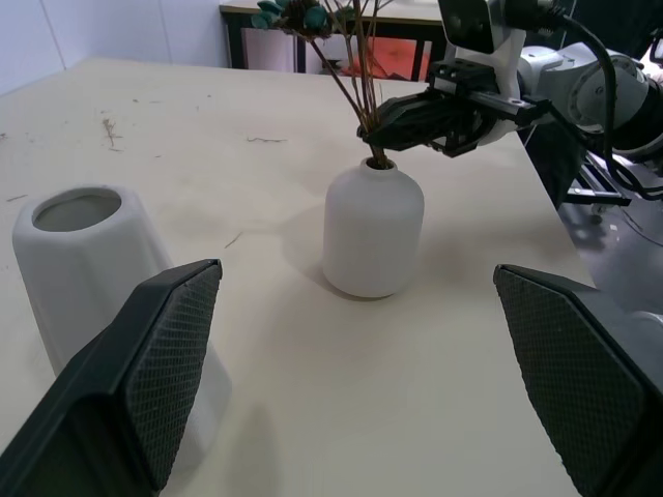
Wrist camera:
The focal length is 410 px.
Between the surface at (76, 194) and the surface at (165, 442), the distance is 11.0 cm.
Straight-line distance, the surface at (370, 84) to the surface at (521, 29): 10.3 cm.
In camera coordinates, the surface at (76, 194) has a depth of 14.4 cm.
The direct distance between the surface at (104, 289) and the surface at (579, 52) works out to 36.4 cm.
Seen from the camera, of the surface at (579, 52) and the surface at (521, 29) the further one is the surface at (579, 52).
Between the surface at (370, 84) and the surface at (551, 72), the lens is nearest to the surface at (370, 84).
Measured from the camera, the surface at (165, 442) is 7.0 cm away.
The surface at (104, 289) appears at a camera distance of 15.2 cm.
